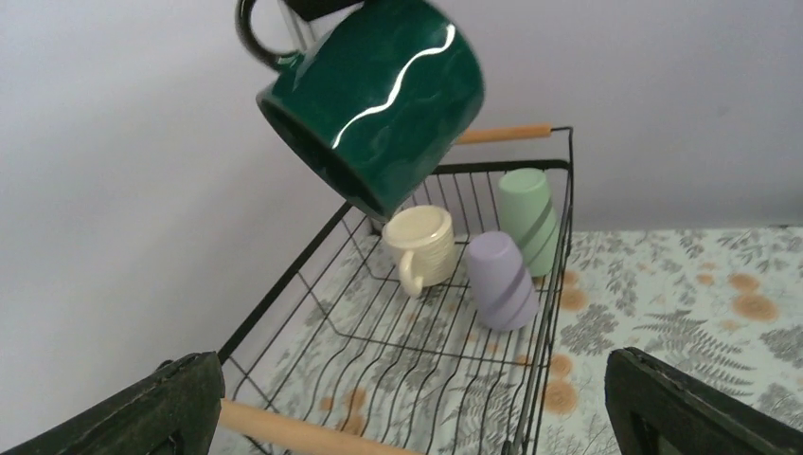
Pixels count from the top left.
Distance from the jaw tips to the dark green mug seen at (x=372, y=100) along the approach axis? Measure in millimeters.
That'd be 72 millimeters.
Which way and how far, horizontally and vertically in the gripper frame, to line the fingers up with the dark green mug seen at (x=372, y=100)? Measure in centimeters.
The in-plane displacement from the gripper axis to the dark green mug seen at (x=372, y=100) amounts to 1.3 centimeters to the left and 5.2 centimeters up.
